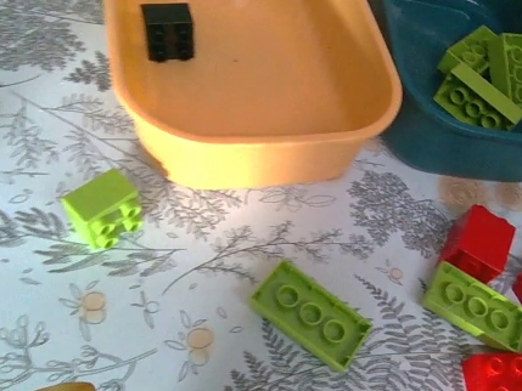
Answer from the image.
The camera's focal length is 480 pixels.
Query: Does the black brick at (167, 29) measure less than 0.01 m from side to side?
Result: Nope.
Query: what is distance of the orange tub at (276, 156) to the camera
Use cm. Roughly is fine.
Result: 26 cm.
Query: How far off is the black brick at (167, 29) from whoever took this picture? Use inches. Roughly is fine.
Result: 12 in.
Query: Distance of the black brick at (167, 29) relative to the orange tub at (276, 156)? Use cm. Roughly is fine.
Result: 13 cm.
